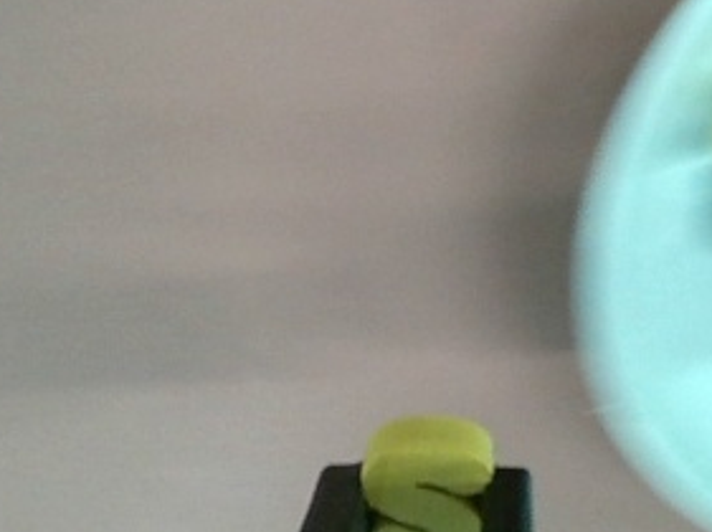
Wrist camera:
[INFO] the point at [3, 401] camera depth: 267 mm
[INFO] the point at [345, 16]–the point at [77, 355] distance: 115 mm
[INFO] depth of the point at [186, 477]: 277 mm
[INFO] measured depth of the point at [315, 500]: 152 mm
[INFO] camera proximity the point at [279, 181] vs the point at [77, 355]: the point at [279, 181]
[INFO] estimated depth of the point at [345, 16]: 194 mm
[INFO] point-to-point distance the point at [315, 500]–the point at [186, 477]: 132 mm
